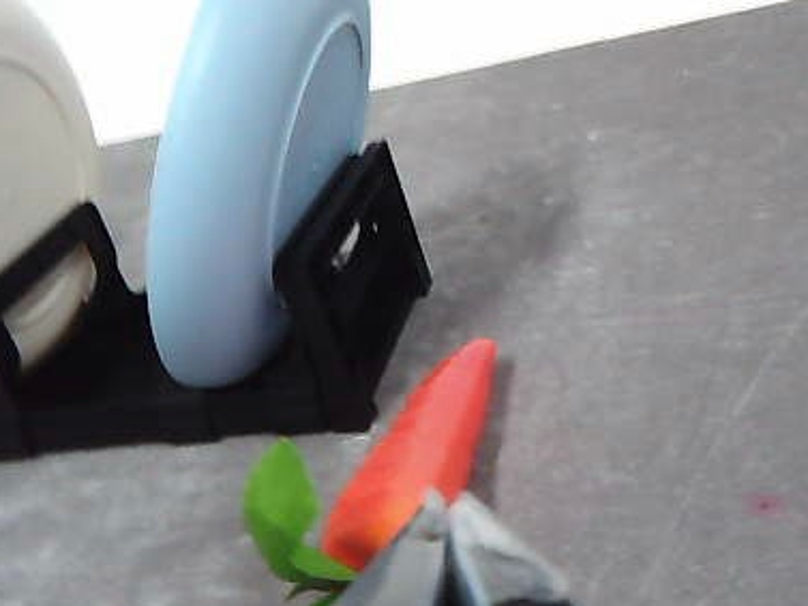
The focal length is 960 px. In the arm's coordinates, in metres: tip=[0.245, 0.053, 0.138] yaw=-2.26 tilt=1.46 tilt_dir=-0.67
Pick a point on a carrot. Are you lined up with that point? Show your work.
Carrot: at (416, 446)
Going straight down, the gripper lands: below the picture
Error right in the picture ≈ -0.032 m
Error up in the picture ≈ 0.159 m
Picture right, in the arm's axes = (cos(yaw), sin(yaw)) = (cos(-2.26), sin(-2.26)) = (-0.636, -0.772)
Picture up, in the arm's axes = (-sin(yaw), cos(yaw)) = (0.772, -0.636)
Move = error right × picture right + error up × picture up = -0.032 × (-0.636, -0.772) + 0.159 × (0.772, -0.636) = (0.143, -0.076) m
Target = tip + move = (0.245, 0.053) + (0.143, -0.076) = (0.388, -0.023) m
Length of the move = √(0.143² + (-0.076)²) = 0.162 m
Lined up (within 0.02 m)? 0.162 ≥ 0.02, so no
